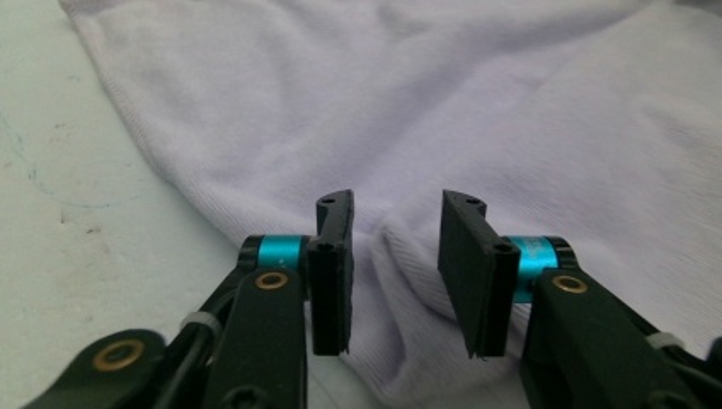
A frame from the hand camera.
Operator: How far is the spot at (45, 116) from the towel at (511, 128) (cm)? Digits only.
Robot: 22.4
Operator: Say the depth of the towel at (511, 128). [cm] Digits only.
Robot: 17.9
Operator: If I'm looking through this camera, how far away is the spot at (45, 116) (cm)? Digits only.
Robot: 17.5
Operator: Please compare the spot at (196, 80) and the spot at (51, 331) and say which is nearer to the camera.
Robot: spot at (51, 331)
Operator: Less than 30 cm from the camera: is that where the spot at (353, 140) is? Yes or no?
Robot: Yes
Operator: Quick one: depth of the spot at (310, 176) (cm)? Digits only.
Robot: 16.4
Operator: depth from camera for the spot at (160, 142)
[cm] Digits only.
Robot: 17.0
